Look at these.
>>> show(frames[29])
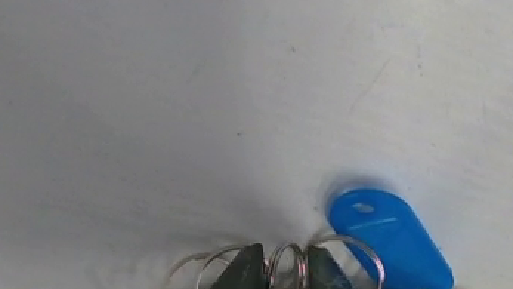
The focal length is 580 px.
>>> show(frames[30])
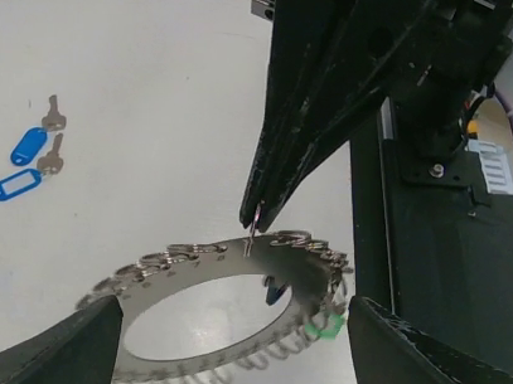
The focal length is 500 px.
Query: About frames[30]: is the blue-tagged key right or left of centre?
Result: left
